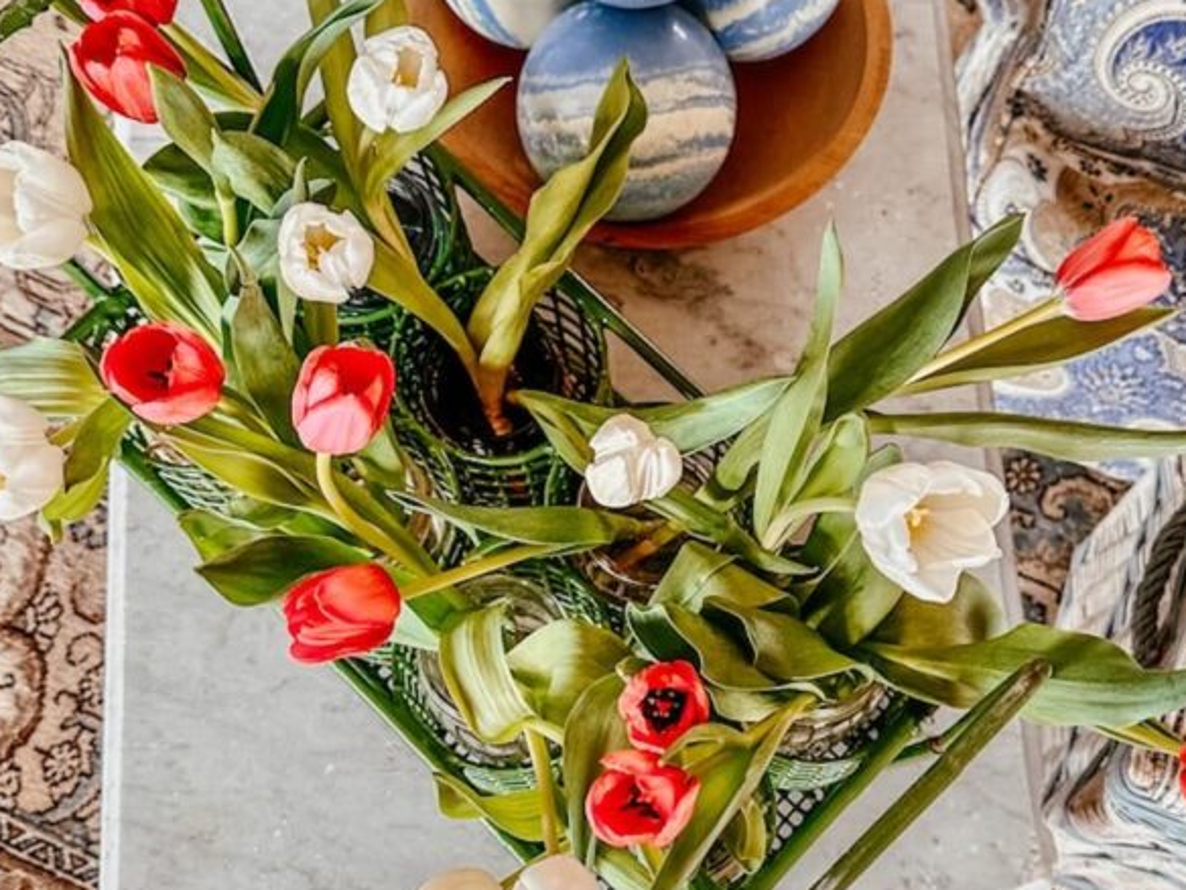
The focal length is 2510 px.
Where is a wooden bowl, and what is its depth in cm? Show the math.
Position in the image: (766, 126)
Edges: (449, 84), (870, 122)
Size in the image = √((870 - 449)² + (122 - 84)²) = 423 px
Physical size ≈ 22.4 cm
Depth = focal length × physical size / size in the image = 2510 × 22.4 / 423 = 132.9 cm
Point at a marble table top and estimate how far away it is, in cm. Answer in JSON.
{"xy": [358, 813], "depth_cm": 133.1}
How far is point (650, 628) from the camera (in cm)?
104.1
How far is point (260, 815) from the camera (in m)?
1.331
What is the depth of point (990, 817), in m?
1.332
